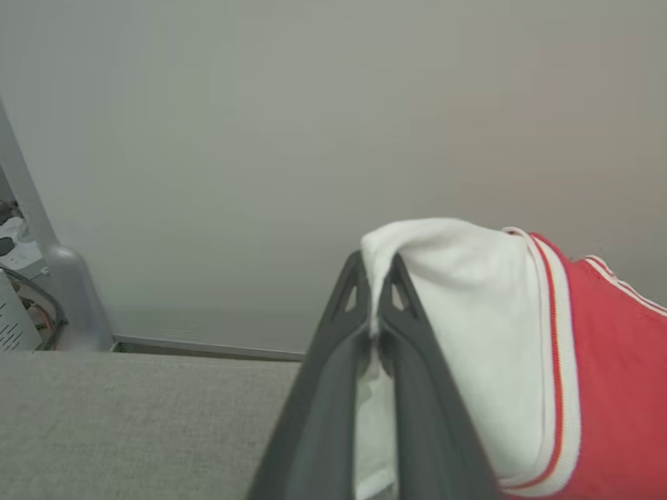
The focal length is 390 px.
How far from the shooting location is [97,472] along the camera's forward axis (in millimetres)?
184

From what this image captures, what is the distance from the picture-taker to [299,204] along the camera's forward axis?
370mm

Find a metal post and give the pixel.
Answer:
(8, 164)

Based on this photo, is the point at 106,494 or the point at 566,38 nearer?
the point at 106,494

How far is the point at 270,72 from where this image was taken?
29.5 cm

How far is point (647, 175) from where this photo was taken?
32.1 centimetres

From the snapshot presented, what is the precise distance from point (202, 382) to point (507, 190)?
0.295 m

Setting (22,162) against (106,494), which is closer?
(106,494)

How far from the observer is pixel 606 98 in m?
0.283

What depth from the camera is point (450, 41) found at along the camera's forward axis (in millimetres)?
268

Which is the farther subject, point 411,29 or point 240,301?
point 240,301

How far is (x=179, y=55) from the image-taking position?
0.961 ft

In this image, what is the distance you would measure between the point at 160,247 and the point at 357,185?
22.7 cm

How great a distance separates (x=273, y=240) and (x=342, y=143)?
5.12 inches

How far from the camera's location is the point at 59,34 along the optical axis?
11.47 inches

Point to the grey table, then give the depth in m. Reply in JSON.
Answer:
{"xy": [55, 438], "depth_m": 0.195}

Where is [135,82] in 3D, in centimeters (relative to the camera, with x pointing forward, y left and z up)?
(31.0, 15.8, 13.5)

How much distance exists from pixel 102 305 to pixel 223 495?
39.1 cm

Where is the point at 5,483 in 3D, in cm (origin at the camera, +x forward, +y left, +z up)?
(17.5, 14.7, -10.5)
